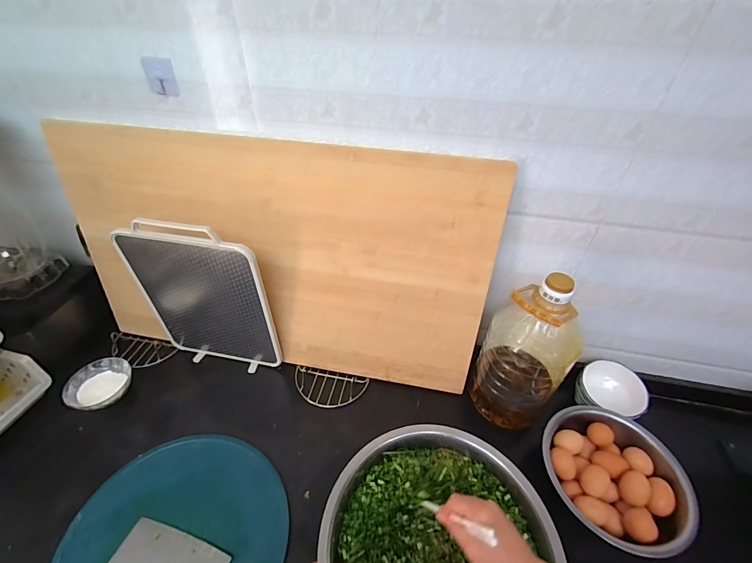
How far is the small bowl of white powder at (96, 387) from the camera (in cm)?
75.1
